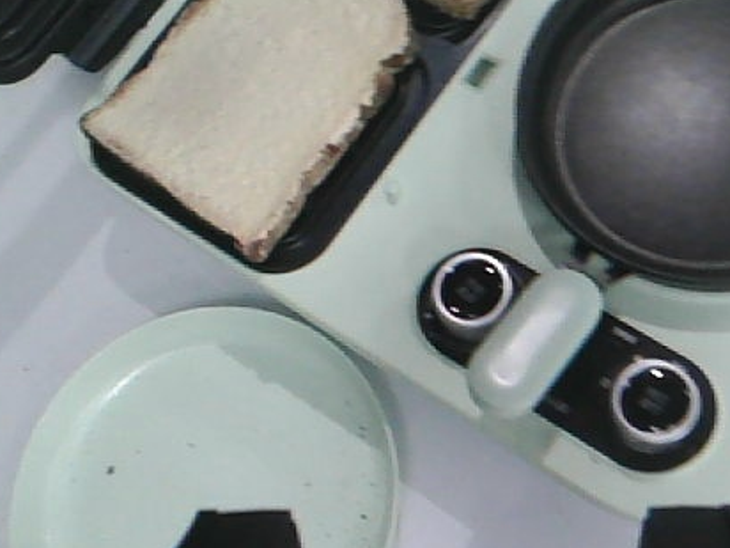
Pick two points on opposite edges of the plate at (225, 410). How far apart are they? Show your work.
Real size ≈ 18.3 cm
Edges: (15, 490), (398, 481)
Apparent size = √((398 − 15)² + (490 − 481)²) = 383 px
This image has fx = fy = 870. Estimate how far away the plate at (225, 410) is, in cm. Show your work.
Depth = focal length × real size ÷ apparent size = 870 × 18.3 ÷ 383 = 41.6 cm
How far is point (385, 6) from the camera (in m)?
0.389
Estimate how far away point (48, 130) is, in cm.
48.7
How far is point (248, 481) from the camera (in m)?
0.415
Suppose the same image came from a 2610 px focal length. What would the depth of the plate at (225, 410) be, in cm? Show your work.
Depth = focal length × real size ÷ apparent size = 2610 × 18.3 ÷ 383 = 124.7 cm
